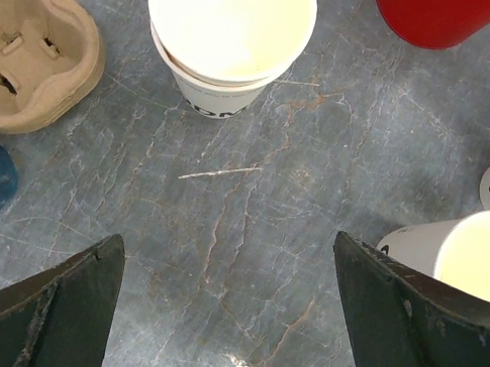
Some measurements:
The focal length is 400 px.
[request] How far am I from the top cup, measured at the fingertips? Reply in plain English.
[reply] The gap is 5.3 inches.
